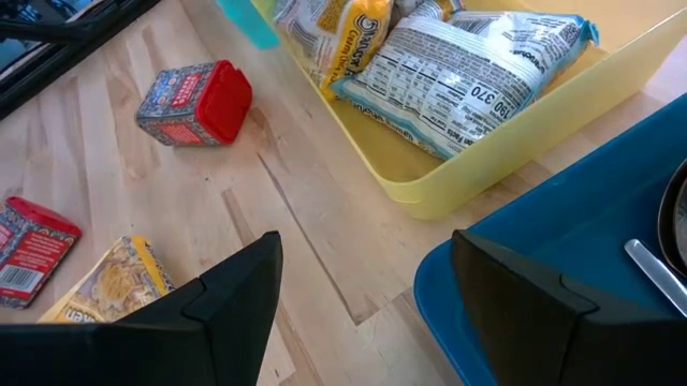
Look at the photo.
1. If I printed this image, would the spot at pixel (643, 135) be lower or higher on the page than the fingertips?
higher
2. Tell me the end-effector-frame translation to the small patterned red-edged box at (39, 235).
left 0.274 m; down 0.087 m; forward 0.172 m
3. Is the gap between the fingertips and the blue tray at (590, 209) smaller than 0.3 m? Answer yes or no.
yes
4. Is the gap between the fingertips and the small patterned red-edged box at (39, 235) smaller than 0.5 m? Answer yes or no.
yes
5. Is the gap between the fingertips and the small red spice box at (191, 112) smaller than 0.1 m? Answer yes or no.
no
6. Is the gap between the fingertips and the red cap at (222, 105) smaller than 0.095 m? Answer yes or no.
no
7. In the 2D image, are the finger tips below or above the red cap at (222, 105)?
below
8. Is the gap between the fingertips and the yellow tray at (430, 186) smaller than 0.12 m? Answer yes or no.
yes
